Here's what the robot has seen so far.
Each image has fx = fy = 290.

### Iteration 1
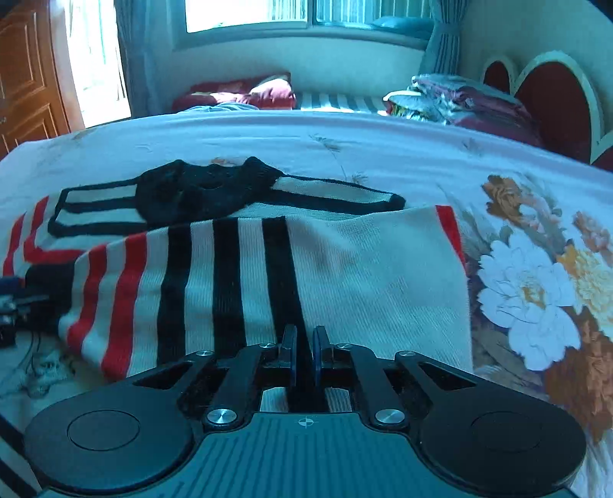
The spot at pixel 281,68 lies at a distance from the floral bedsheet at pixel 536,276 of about 1785 mm.

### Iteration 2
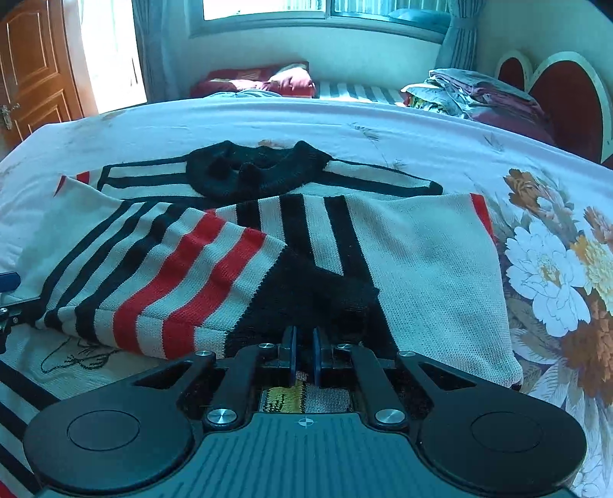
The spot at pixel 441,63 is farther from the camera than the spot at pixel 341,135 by 961 mm.
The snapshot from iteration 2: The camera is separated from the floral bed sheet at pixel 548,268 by 212 mm.
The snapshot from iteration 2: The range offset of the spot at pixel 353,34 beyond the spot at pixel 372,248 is 1094 mm.
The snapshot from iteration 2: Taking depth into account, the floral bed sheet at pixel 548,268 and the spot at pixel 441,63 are 1773 mm apart.
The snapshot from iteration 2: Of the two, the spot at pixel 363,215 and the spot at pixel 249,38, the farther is the spot at pixel 249,38.
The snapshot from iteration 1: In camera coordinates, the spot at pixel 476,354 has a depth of 159 mm.
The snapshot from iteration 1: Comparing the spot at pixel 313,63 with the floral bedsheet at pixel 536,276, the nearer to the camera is the floral bedsheet at pixel 536,276.
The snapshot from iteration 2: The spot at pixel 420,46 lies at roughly 1303 mm from the camera.
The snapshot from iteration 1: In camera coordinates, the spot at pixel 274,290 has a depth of 183 mm.
